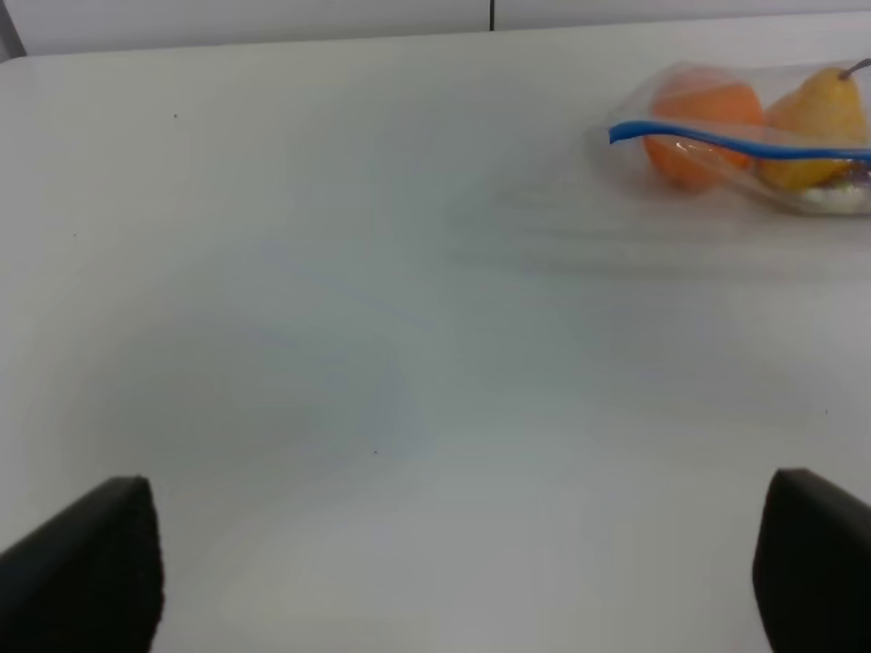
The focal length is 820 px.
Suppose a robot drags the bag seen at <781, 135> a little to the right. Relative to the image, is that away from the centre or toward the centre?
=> Away from the centre
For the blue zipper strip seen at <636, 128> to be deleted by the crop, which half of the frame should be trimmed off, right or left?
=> Right
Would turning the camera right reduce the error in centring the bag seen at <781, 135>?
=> Yes
